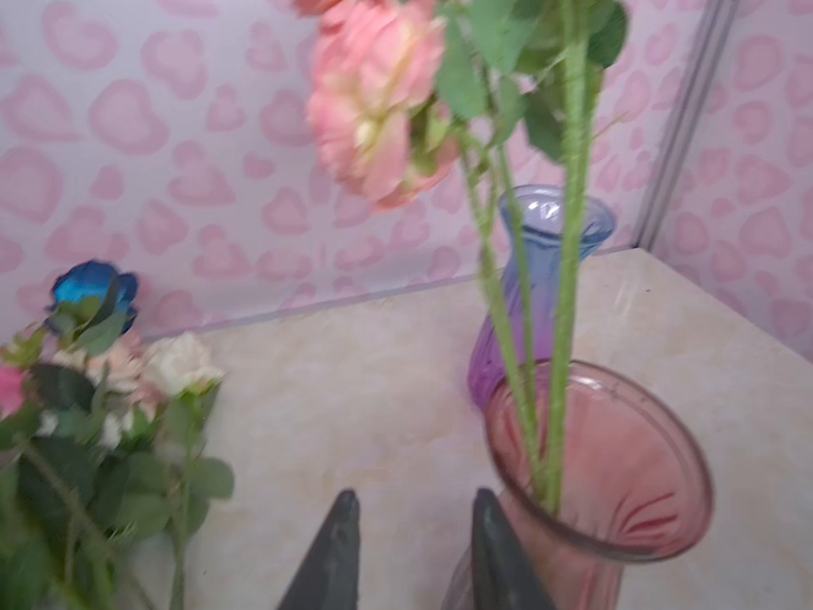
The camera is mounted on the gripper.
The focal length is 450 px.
Would the NumPy slice img[:, :img.shape[1] // 2] include the pink vase located at (638, 484)? Format: JSON
Answer: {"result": "no"}
Splitting the image down the middle, would the left piece hold more or less of the pink vase located at (638, 484) than the right piece? Format: JSON
Answer: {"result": "less"}
Scanning the photo from top to bottom, which of the pink vase located at (638, 484) or the deep blue rose located at (86, 282) would you reach last? Format: JSON
Answer: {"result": "the pink vase"}
Measuring x from the photo's centre, increasing to the left, is the deep blue rose located at (86, 282)'s horizontal error positive or negative? Format: JSON
Answer: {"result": "positive"}
